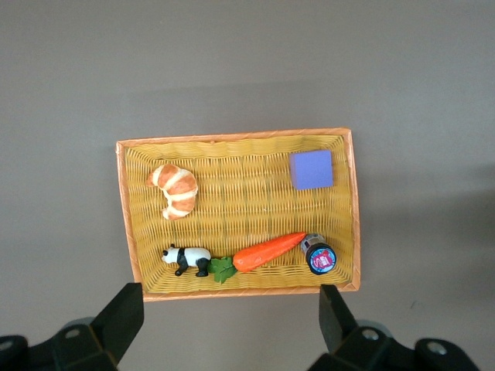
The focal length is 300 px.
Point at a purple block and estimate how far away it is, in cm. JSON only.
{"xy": [312, 171], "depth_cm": 49.9}
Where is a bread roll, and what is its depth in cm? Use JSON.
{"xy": [178, 183], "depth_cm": 51.5}
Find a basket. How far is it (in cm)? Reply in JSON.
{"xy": [250, 205], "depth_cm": 56.7}
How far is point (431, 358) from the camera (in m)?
0.09
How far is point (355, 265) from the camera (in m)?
0.52
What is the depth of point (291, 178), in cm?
56.2
